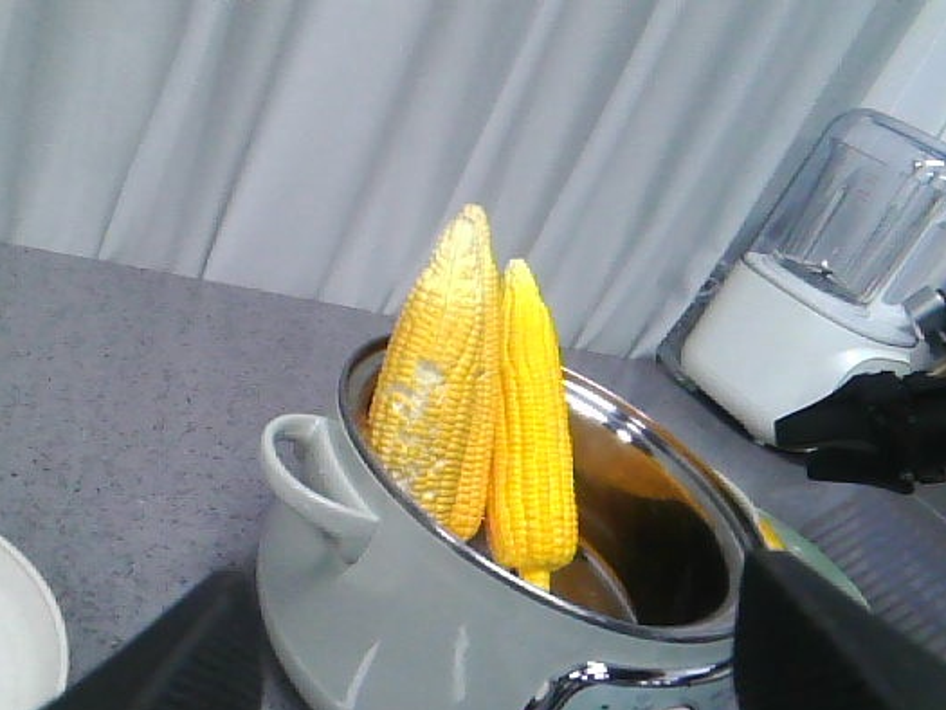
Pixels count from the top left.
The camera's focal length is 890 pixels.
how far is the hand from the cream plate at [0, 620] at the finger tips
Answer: It's 33.1 cm.
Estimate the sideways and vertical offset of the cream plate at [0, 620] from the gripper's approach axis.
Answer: It's 20.1 cm left and 15.2 cm down.
